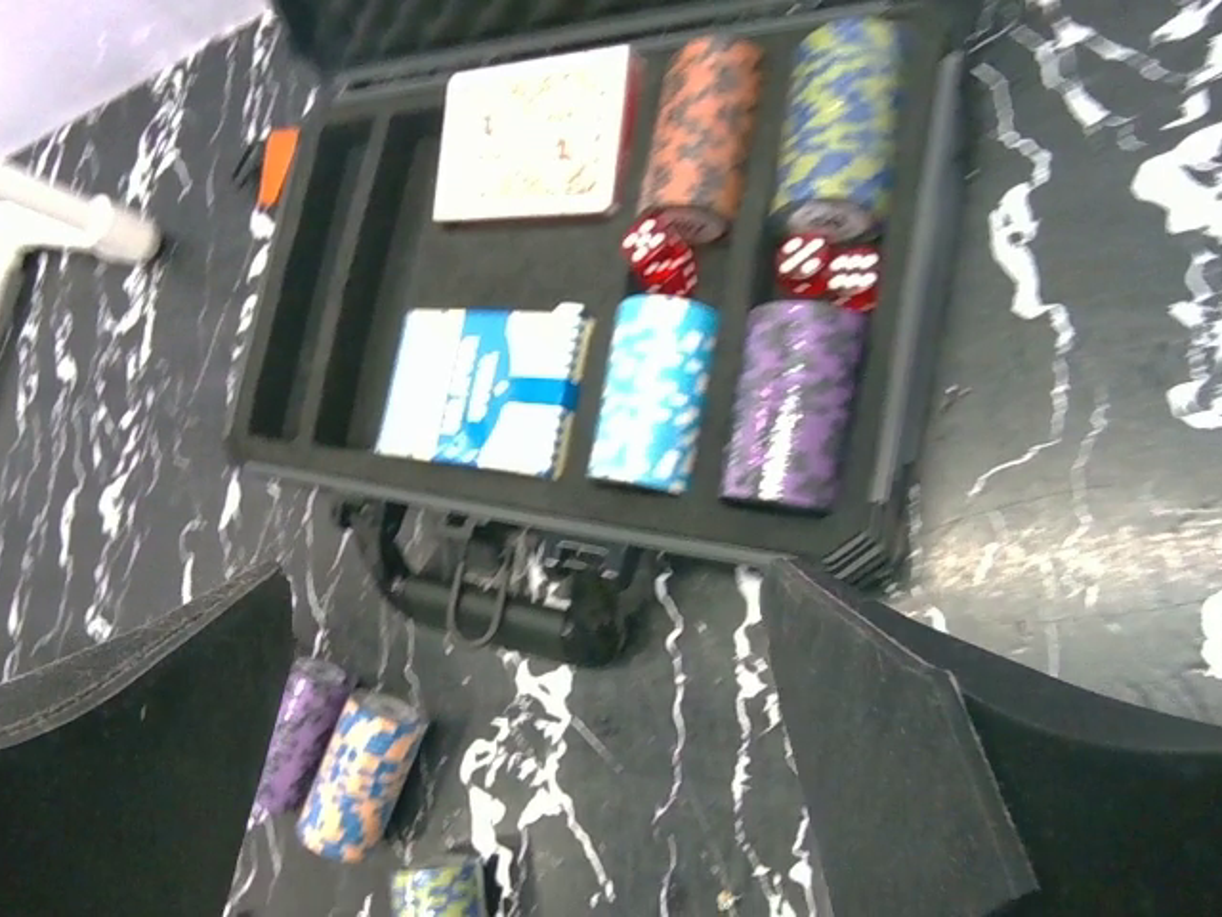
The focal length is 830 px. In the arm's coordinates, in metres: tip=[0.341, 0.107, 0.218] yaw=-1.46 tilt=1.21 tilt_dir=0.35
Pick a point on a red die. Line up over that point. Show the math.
Red die: at (856, 262)
Going straight down, the gripper lands at: (813, 634)
Gap right in the picture ≈ 0.039 m
Gap up in the picture ≈ 0.122 m
Picture right, in the arm's axes = (cos(yaw), sin(yaw)) = (cos(-1.46), sin(-1.46)) = (0.111, -0.994)
Picture up, in the arm's axes = (-sin(yaw), cos(yaw)) = (0.994, 0.111)
Move = gap right × picture right + gap up × picture up = 0.039 × (0.111, -0.994) + 0.122 × (0.994, 0.111) = (0.126, -0.025) m
New position = tip + move = (0.341, 0.107) + (0.126, -0.025) = (0.467, 0.082) m
Length of the move = √(0.126² + (-0.025)²) = 0.128 m
Lined up to begin with (within 0.02 m)? 0.128 ≥ 0.02, so no
